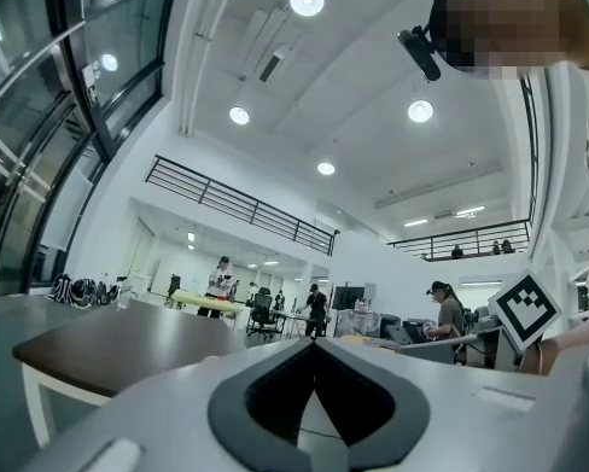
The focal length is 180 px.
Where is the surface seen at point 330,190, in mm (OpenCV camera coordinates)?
(1357, -1797, 6904)

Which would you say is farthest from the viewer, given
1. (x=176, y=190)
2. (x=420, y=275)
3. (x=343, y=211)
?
(x=343, y=211)

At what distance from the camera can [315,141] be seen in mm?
5792

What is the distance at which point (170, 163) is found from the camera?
4310 mm

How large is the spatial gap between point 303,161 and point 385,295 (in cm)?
520.3

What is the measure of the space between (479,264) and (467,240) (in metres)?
1.387

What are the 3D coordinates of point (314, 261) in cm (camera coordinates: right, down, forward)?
(67.1, 86.2, 611.0)

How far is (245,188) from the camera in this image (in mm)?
5425

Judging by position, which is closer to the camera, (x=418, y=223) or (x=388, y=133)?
(x=388, y=133)

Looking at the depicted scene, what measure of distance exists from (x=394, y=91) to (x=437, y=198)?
4.845m

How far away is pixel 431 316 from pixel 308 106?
20.017ft

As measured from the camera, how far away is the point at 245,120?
4240 mm

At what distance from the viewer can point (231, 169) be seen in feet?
17.352

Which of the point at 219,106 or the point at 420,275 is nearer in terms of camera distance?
the point at 420,275

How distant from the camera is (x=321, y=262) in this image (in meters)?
6.277

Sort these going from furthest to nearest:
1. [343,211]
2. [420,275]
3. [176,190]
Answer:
[343,211] → [176,190] → [420,275]

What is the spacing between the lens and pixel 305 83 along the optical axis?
4.016 m

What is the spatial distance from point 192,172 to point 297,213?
346.8 centimetres

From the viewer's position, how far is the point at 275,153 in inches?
232.40

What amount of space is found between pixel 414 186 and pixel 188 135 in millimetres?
8007

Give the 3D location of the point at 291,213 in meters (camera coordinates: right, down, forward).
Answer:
(-0.107, -0.777, 6.148)

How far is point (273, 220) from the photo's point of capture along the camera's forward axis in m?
5.613

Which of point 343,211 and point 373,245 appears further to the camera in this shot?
point 343,211
